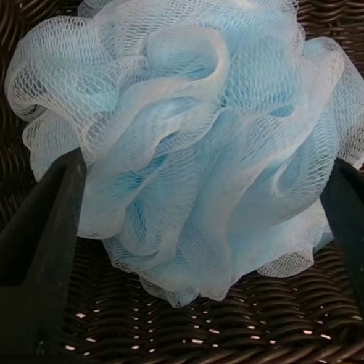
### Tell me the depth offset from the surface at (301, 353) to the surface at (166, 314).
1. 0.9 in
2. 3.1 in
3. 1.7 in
1

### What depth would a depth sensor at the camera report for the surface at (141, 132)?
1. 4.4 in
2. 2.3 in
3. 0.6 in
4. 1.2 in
1

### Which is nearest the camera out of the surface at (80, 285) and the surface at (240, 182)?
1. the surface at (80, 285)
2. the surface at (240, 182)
2

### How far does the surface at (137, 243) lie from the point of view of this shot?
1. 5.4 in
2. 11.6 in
1

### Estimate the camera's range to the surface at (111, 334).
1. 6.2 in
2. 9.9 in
1

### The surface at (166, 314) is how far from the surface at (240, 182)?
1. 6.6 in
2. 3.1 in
2

